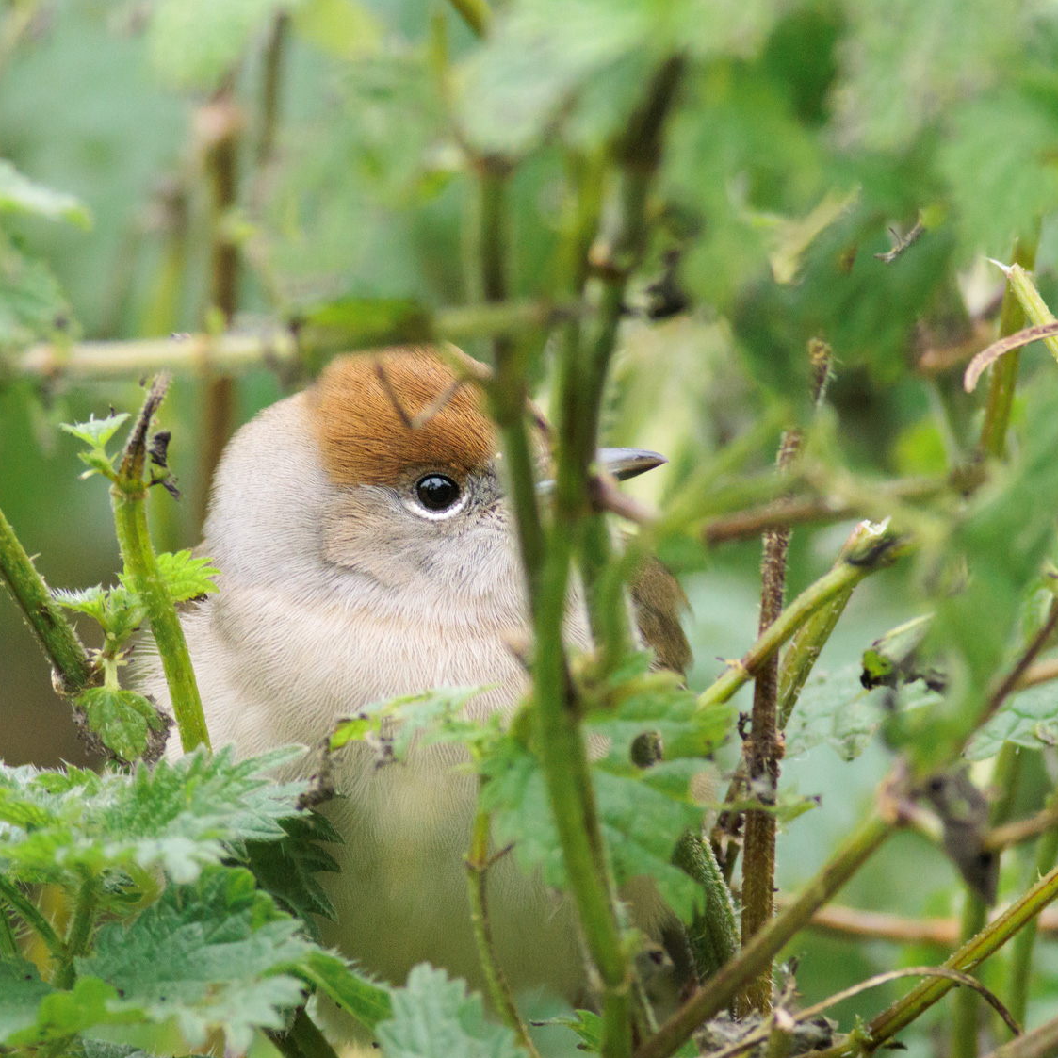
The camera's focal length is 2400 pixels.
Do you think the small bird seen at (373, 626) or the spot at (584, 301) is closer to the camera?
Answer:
It looks like the spot at (584, 301) is nearer.
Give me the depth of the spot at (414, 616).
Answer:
I'd say 20.3 centimetres.
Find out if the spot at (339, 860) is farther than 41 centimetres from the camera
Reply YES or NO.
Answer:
NO
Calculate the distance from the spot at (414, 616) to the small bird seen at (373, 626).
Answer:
It comes to 0.4 centimetres.
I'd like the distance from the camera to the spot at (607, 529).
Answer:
Roughly 11.7 centimetres.
